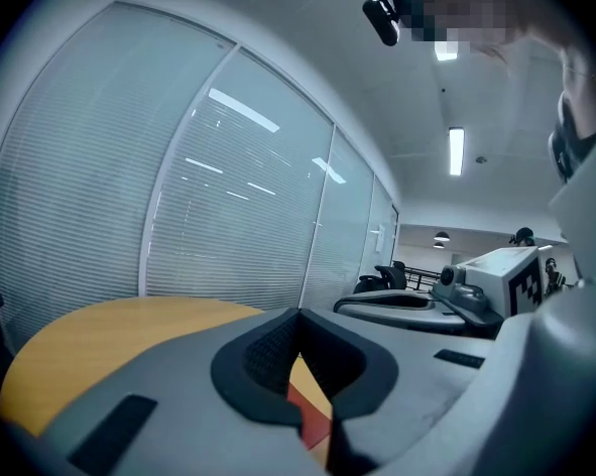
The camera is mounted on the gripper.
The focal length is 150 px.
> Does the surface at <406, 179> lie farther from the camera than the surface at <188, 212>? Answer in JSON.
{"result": true}
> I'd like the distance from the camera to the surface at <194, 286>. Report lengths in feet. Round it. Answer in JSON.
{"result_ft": 2}
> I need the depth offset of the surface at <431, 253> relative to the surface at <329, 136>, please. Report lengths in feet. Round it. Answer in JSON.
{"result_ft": 8}
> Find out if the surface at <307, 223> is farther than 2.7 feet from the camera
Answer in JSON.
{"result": true}
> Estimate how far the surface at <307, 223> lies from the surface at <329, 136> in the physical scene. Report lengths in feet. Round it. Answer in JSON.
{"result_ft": 3}
